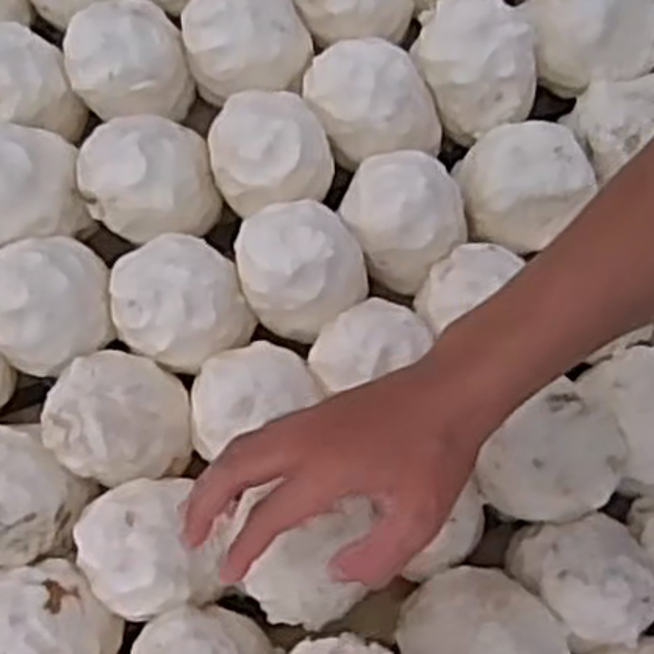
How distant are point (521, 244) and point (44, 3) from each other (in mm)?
365

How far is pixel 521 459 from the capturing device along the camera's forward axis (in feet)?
2.070

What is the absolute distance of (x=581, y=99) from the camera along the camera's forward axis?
0.726 m

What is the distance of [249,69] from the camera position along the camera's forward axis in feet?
2.260

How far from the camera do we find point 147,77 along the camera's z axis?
0.667 m

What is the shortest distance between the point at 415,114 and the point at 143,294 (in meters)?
0.218

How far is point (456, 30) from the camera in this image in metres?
0.680

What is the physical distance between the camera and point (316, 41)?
2.374 ft

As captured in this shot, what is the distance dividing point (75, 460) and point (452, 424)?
243 millimetres

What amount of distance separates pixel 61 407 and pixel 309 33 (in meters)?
0.307

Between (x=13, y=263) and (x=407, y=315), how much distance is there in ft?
0.808

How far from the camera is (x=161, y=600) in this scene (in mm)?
612

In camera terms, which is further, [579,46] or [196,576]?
[579,46]

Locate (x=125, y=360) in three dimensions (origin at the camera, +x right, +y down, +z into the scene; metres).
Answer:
(-0.126, 0.021, 0.651)

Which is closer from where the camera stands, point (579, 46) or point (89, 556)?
point (89, 556)

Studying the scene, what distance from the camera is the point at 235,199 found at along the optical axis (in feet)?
2.253

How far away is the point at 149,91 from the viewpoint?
67.0 centimetres

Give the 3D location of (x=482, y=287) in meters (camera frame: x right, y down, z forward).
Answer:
(0.097, -0.025, 0.647)

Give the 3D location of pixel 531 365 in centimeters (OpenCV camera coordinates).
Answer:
(9.8, 1.8, 50.4)

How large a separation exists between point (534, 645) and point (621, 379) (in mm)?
170
